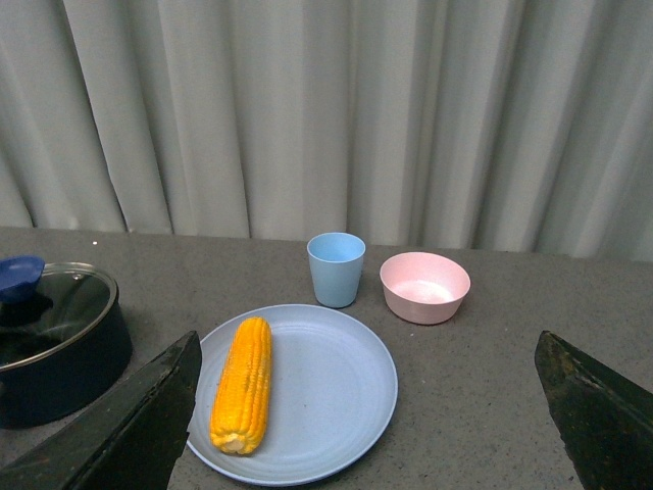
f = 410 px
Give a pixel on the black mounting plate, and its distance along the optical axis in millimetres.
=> No black mounting plate in view, so I can't say.
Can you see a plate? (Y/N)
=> Y.
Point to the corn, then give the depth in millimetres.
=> (244, 383), 383 millimetres
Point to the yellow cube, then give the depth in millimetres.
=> I don't see the yellow cube anywhere in the frame.
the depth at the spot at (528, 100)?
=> Its depth is about 603 millimetres.
